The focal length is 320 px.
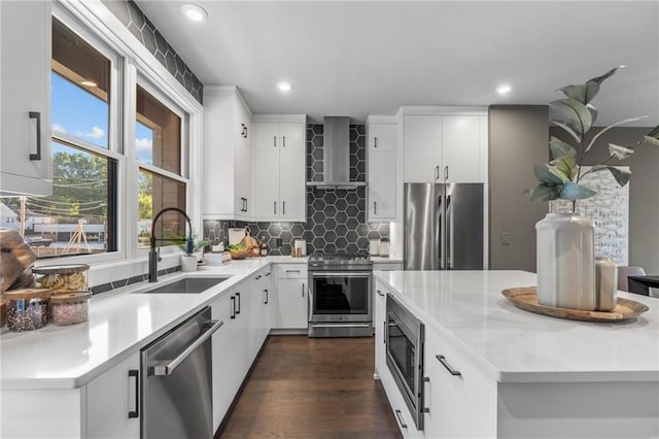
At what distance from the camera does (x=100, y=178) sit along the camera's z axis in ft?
6.12

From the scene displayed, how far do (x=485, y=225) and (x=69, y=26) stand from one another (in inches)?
153

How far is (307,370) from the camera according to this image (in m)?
2.85

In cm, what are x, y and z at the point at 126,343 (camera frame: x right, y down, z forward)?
(-63, 39, 101)

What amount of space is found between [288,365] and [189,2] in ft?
9.41

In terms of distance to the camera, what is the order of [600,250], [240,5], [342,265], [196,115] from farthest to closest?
[600,250] → [342,265] → [196,115] → [240,5]

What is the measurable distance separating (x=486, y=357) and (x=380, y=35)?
2258 mm

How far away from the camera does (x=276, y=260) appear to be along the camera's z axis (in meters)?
3.78

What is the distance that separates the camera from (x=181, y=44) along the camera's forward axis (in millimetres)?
2480

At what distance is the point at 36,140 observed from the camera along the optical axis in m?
1.04

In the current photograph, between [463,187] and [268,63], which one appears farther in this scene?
[463,187]

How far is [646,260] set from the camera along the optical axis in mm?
4508

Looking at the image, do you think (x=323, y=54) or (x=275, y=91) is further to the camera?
(x=275, y=91)

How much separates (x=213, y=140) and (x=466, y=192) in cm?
283

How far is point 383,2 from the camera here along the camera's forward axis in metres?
1.99

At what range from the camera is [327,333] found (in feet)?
12.2

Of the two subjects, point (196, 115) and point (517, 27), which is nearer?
point (517, 27)

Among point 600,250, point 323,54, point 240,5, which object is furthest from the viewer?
point 600,250

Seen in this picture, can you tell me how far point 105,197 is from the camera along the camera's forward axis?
1903mm

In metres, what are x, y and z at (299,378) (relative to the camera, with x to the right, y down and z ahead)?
(-0.25, 1.32, 2.68)

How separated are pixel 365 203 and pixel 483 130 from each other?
1.68 m

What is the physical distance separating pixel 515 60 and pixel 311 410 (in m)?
3.16

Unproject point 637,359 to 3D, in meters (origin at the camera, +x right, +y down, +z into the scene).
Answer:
(0.75, 0.34, 0.79)
